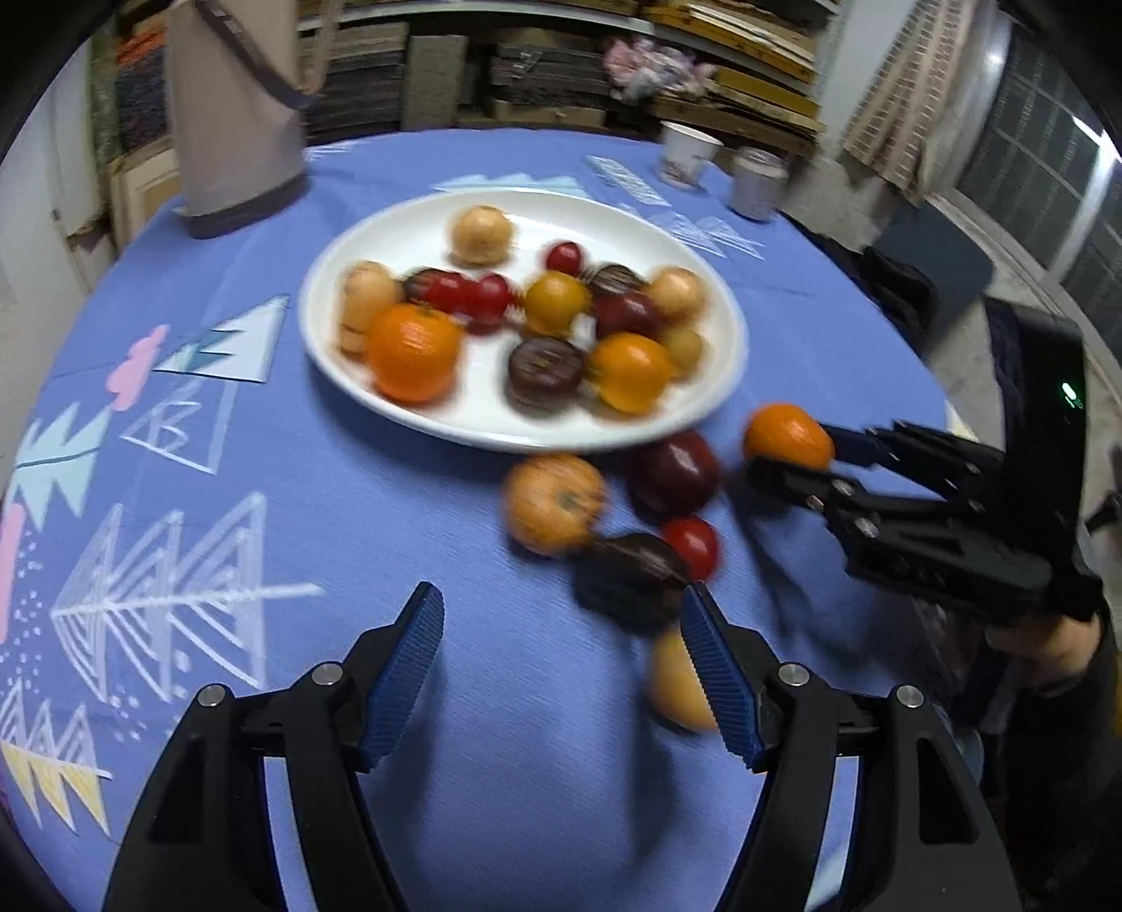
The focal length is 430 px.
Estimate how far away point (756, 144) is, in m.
1.12
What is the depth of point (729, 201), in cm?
45.8
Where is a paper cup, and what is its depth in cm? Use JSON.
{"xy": [687, 150], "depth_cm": 41.5}
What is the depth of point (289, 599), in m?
0.14
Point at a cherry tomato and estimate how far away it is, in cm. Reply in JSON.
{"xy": [691, 537], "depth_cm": 16.1}
